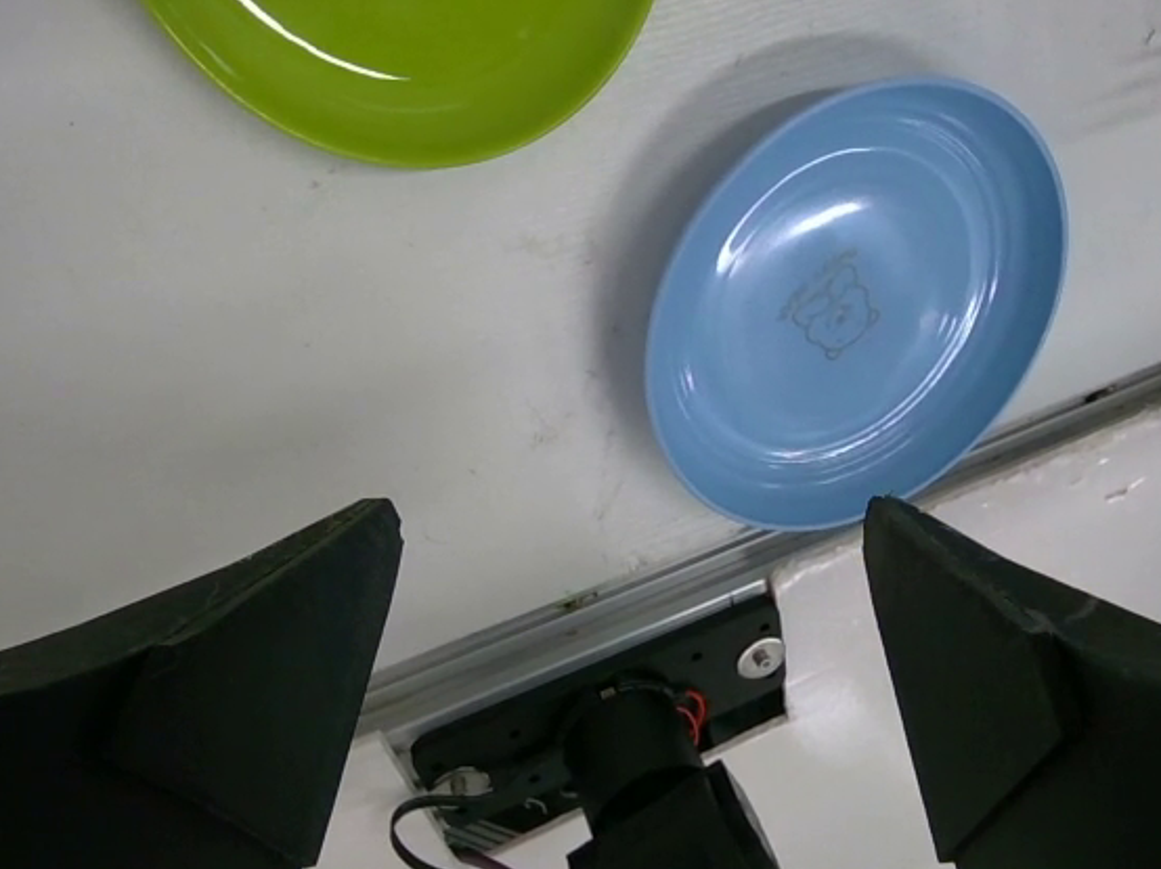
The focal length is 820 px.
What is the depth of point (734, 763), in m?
0.500
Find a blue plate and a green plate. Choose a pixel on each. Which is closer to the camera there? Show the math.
Blue plate: pixel (864, 283), depth: about 34.9 cm
Green plate: pixel (407, 38), depth: about 23.9 cm
Comparison: 23.9 < 34.9
Closer to the camera: green plate
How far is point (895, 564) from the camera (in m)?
0.129
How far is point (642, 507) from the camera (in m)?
0.373
